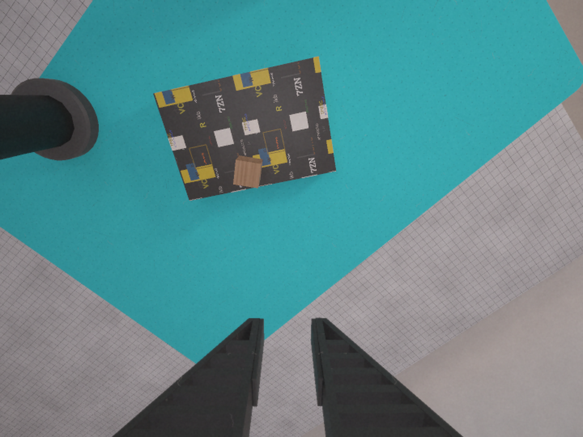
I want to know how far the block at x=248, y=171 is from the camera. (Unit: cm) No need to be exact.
34
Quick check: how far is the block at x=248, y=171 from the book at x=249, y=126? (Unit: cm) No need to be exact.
5
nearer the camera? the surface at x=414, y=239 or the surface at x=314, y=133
surface at x=314, y=133
